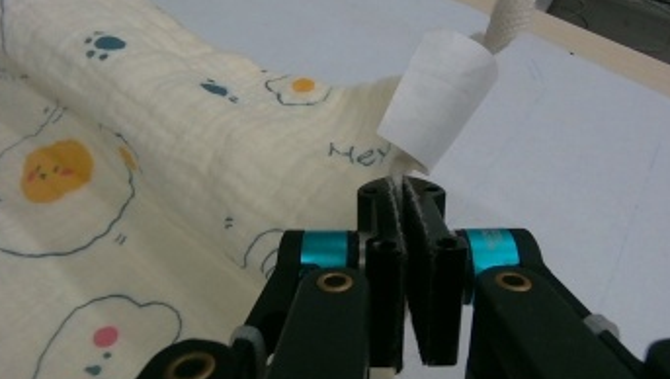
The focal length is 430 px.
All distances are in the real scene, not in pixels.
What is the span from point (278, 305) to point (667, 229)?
21.5 cm

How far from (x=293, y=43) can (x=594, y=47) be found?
0.720 ft

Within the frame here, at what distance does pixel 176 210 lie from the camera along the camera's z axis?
0.598ft

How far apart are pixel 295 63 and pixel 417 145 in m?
0.138

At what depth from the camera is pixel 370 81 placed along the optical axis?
0.258m

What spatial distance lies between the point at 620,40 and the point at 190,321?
68.83 inches

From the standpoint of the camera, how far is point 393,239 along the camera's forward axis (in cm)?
8.2

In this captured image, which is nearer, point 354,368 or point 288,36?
point 354,368

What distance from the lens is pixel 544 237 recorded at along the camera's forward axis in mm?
195

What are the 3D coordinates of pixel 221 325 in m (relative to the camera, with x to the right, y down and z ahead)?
(-0.044, 0.053, 0.166)

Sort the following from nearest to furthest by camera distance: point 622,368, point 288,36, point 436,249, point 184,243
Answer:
point 622,368 → point 436,249 → point 184,243 → point 288,36

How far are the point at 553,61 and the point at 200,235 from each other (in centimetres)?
24.6

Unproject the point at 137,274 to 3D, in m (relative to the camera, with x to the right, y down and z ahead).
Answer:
(-0.081, 0.035, 0.178)

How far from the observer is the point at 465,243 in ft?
0.255

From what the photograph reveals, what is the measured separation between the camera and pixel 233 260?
6.99 inches

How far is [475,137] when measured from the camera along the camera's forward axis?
23.2 centimetres

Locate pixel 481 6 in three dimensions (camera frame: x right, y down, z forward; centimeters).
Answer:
(11.0, -13.7, 31.6)

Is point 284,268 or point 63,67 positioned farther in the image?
point 63,67

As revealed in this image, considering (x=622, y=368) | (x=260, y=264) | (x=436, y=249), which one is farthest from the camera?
(x=260, y=264)

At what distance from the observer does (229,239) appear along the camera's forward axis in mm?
172

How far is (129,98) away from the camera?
17.6 centimetres

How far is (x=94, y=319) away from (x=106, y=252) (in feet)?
0.096

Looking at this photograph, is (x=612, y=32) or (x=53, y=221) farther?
(x=612, y=32)
